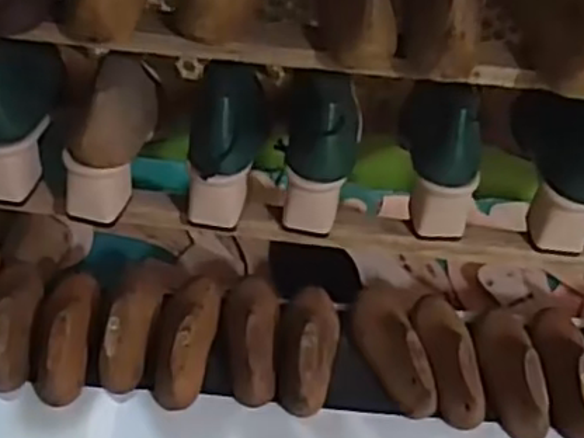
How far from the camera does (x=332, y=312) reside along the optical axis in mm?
782

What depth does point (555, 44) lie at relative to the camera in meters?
0.568

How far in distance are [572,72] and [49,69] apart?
452mm

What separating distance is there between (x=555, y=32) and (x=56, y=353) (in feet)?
1.542

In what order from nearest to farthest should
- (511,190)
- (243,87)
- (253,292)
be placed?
(243,87), (253,292), (511,190)

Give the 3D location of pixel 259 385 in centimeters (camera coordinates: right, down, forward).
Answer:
(-2.8, 14.2, 70.3)

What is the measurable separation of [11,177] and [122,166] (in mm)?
101

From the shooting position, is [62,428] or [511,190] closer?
[62,428]

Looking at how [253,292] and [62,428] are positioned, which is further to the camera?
[253,292]

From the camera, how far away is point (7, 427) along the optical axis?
691mm

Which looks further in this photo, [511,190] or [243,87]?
[511,190]

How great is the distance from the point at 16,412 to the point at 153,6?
14.33 inches

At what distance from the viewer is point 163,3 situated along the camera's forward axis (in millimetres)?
602

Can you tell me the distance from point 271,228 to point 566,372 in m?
0.293

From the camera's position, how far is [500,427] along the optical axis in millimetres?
727

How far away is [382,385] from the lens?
736 mm

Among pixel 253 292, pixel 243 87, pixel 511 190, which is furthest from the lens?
pixel 511 190

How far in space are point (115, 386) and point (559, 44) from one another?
0.460 meters

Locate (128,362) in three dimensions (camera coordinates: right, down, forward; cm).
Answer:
(-14.4, 12.6, 72.1)

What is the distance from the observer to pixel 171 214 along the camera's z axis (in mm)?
738

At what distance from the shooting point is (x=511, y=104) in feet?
2.585

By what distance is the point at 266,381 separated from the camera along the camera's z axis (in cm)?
71.1

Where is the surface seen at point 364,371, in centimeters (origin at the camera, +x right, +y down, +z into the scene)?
(6.6, 14.0, 75.3)
